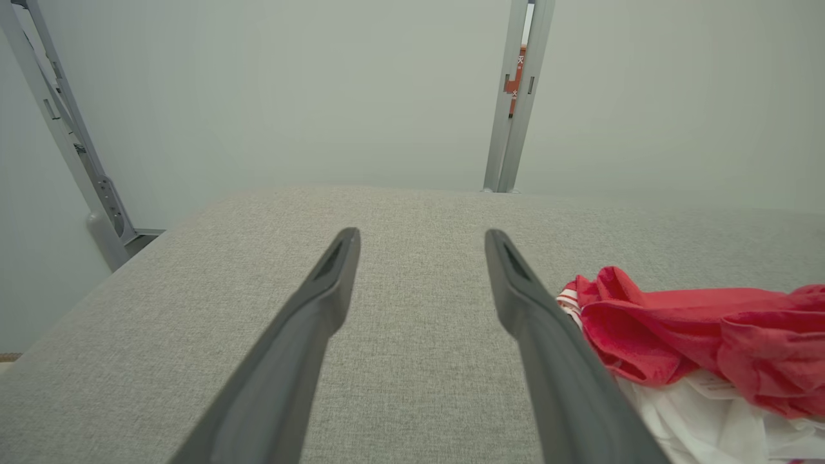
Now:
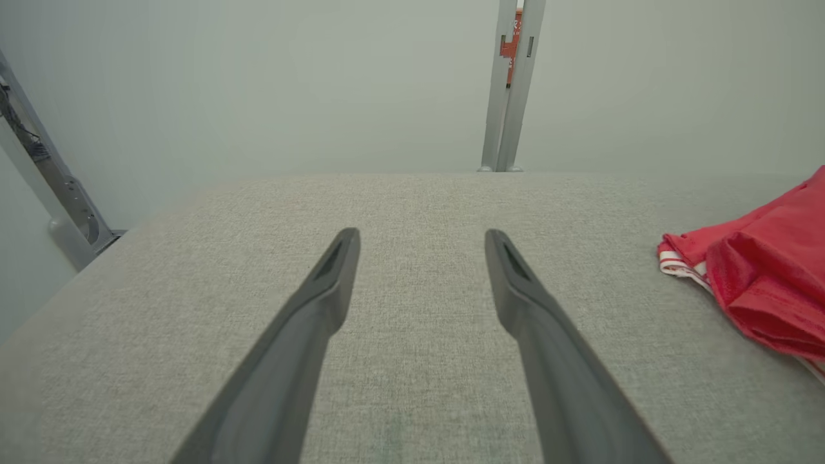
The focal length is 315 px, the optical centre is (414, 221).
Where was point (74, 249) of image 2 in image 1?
[106, 243]
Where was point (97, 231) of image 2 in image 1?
[122, 229]
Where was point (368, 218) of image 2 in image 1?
[386, 222]
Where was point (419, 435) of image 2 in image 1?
[427, 377]
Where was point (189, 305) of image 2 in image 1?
[242, 281]
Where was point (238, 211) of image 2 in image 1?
[274, 212]
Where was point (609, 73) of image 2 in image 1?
[601, 111]
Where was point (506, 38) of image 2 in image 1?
[510, 77]
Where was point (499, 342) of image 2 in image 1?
[490, 319]
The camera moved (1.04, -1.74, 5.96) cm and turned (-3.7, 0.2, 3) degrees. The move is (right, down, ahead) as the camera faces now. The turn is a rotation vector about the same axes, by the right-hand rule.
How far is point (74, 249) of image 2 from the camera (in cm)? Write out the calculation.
Match in image 1: (106, 243)
Lens distortion: too large to triangulate
Estimated depth ≈ 57.9 cm
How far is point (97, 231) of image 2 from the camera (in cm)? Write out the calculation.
Match in image 1: (122, 229)
Lens distortion: too large to triangulate
Estimated depth ≈ 78.9 cm
